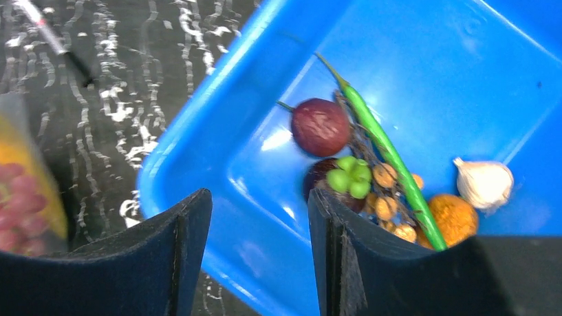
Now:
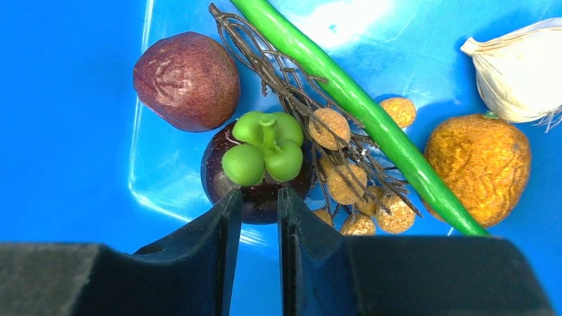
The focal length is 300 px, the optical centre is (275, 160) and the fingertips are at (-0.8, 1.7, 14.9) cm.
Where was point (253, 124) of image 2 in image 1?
[353, 162]
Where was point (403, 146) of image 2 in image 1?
[419, 199]
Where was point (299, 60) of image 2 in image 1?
[376, 136]
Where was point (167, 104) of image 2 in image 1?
[321, 136]
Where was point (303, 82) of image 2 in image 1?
[369, 148]
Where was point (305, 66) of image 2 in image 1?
[378, 140]
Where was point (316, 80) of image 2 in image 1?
[380, 148]
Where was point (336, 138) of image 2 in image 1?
[389, 181]
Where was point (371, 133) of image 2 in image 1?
[403, 186]
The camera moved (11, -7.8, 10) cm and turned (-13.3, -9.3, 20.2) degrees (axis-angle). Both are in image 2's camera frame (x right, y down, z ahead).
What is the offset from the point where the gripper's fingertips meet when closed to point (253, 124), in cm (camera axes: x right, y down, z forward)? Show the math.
In image 1: (353, 162)
Lens distortion: small
Without the rotation = (353, 162) rotated by (13.3, 9.3, -20.2) degrees = (394, 51)
Parallax in x = 394 - 253 = 141 px
Pixels from centre = 394 - 275 = 119 px
Depth = (focal length * move right - pixels from centre * move ahead) / parallax = (300 * 11 - 119 * 10) / 141 = (3300 - 1190) / 141 = 2110 / 141 = 15.0 cm
Right of the camera = (x - centre x) * depth / focal length = (253 - 275) * 15.0 / 300 = -1.1 cm
Down from the camera = (y - centre y) * depth / focal length = (124 - 160) * 15.0 / 300 = -1.8 cm
From the fingertips = (right, down, depth) - fingertips = (-1.1, -1.8, 15.0) - (-0.8, 1.7, 14.9) = (-0.3, -3.5, 0.1) cm
Between the fingers? no
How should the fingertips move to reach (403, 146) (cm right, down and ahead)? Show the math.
In image 1: (419, 199)
Lens distortion: small
Without the rotation = (419, 199) rotated by (13.3, 9.3, -20.2) degrees = (480, 63)
Parallax in y = 63 - 146 = -83 px
Pixels from centre = 63 - 160 = -97 px
Depth = (focal length * move down - pixels from centre * move ahead) / parallax = (300 * (-7.8) - (-97) * 10) / (-83) = (-2340 - (-970)) / (-83) = -1370 / (-83) = 16.5 cm
Right of the camera = (x - centre x) * depth / focal length = (403 - 275) * 16.5 / 300 = 7.0 cm
Down from the camera = (y - centre y) * depth / focal length = (146 - 160) * 16.5 / 300 = -0.8 cm
From the fingertips = (right, down, depth) - fingertips = (7.0, -0.8, 16.5) - (-0.8, 1.7, 14.9) = (7.8, -2.5, 1.6) cm
Between the fingers? no
